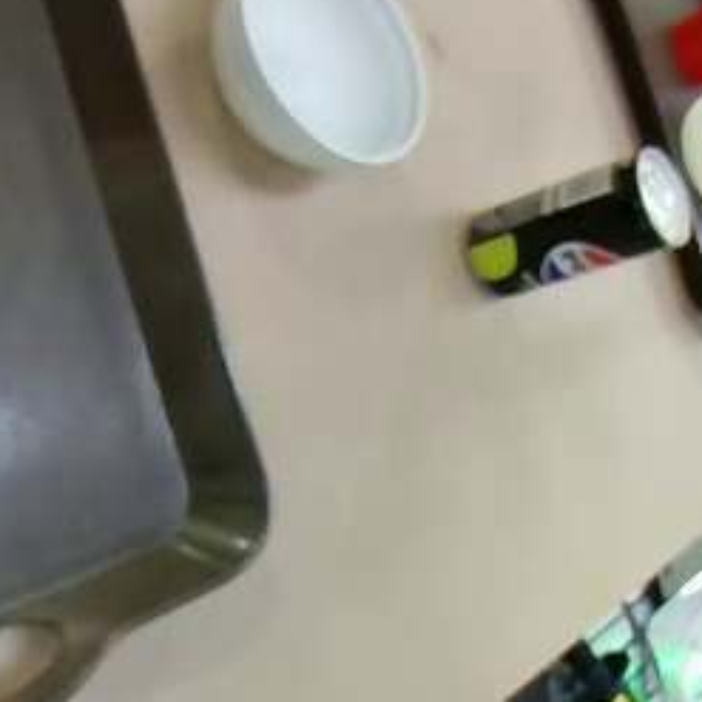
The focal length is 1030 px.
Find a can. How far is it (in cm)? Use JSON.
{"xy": [603, 217], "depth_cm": 48.8}
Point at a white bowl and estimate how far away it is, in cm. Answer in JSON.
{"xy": [319, 66], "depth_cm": 47.1}
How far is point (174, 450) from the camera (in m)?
0.39
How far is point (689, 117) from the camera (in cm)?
74.1
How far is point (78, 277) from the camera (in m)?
0.37
